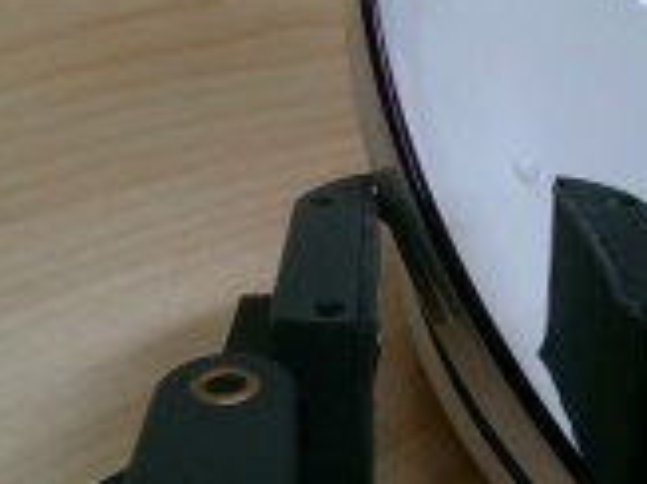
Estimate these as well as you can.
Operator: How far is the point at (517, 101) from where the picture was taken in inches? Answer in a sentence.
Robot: The camera sees the point at (517, 101) at a depth of 6.6 inches.
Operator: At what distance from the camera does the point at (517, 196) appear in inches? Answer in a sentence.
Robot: The point at (517, 196) lies at roughly 6.3 inches from the camera.
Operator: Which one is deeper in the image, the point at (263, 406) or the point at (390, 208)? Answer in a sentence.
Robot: Given the point at (390, 208) and the point at (263, 406), the farther one from the lens is the point at (390, 208).
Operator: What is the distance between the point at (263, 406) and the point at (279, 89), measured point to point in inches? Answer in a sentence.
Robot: The point at (279, 89) lies at a distance from the point at (263, 406) of about 7.7 inches.
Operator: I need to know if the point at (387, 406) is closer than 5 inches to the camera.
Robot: no
